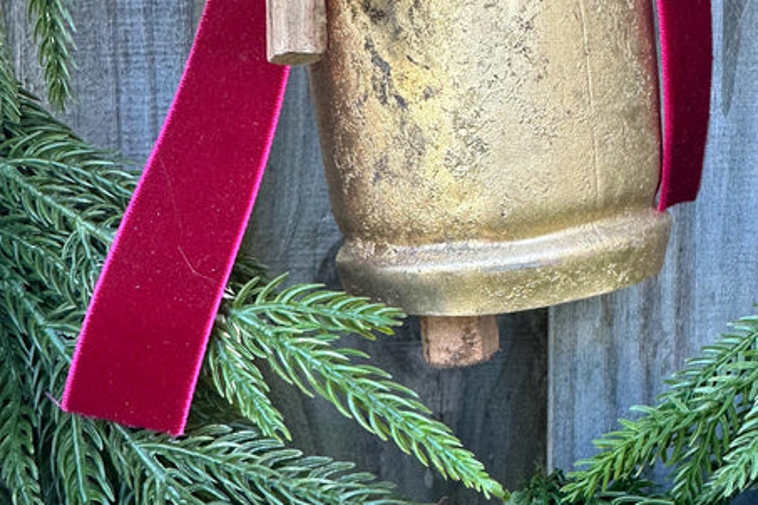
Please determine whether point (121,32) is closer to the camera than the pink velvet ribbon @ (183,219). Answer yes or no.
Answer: no
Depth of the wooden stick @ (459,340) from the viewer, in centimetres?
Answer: 45.0 centimetres
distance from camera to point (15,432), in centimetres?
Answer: 41.4 centimetres
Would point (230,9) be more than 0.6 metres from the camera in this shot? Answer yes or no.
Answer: no
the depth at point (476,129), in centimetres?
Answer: 41.5 centimetres
